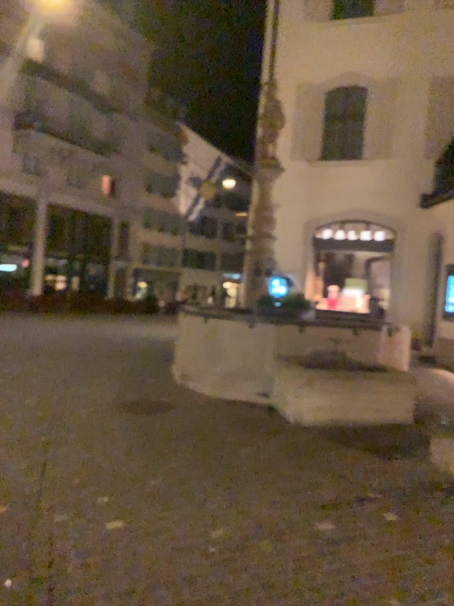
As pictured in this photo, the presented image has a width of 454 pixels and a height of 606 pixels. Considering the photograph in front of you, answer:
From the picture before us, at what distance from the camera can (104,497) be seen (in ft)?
11.8

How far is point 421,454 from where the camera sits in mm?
4766

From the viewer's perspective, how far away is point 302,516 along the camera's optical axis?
3443 millimetres

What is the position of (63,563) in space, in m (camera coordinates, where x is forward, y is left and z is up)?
(2.80, 0.89, -1.46)

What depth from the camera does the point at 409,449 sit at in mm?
4902

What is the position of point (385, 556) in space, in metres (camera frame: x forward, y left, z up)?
(3.00, -0.94, -1.52)

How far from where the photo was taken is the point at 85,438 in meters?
4.72

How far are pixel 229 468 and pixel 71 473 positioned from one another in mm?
1262

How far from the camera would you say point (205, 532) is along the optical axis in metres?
3.16

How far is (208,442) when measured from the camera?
15.9ft

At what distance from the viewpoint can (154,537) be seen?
10.1 ft

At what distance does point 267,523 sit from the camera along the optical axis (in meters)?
3.32

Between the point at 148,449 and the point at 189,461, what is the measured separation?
0.44 m

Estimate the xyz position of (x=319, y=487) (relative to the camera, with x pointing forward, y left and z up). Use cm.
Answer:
(393, -72, -147)
